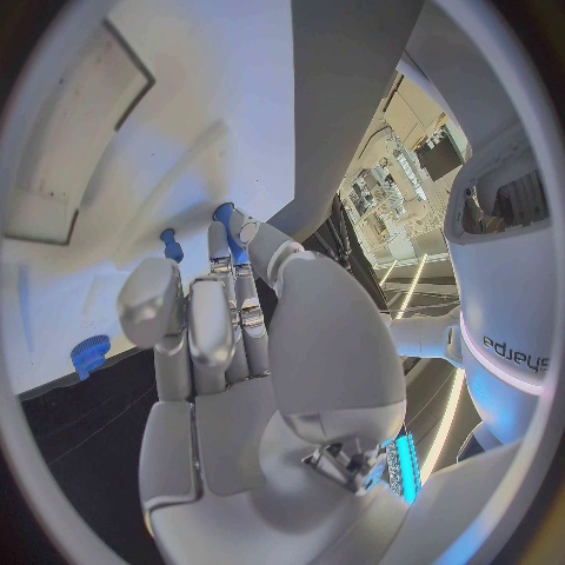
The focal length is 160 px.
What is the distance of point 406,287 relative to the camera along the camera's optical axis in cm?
340.0

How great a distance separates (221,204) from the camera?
0.124 m

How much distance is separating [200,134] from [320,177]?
0.670 ft

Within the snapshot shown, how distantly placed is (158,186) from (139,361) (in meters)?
0.905

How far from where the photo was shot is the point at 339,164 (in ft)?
0.725

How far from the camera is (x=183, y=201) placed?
0.090 metres

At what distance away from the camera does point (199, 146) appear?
2.71 inches

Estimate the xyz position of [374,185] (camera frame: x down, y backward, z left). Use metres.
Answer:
(-1.757, -2.944, -2.227)

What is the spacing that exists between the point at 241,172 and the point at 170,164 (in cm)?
5.9

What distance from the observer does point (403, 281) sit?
355.7 centimetres

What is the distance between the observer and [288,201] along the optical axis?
227 millimetres

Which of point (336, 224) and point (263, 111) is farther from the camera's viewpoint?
point (336, 224)

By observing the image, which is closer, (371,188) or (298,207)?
(298,207)

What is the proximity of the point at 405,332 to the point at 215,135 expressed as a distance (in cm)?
50.2

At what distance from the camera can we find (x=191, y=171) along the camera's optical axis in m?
0.077

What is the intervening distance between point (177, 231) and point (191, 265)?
6.9 centimetres

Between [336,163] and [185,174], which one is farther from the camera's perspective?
[336,163]

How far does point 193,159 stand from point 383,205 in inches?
158.16

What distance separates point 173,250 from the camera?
96 millimetres

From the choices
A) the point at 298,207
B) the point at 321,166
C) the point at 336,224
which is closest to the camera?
the point at 321,166

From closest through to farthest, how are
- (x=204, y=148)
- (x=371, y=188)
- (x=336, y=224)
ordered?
(x=204, y=148) → (x=336, y=224) → (x=371, y=188)

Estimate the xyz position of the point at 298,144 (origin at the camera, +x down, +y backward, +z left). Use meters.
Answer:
(-0.103, -0.126, -0.020)

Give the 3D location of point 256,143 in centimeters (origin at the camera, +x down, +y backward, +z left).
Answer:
(-7.9, -9.6, 1.5)
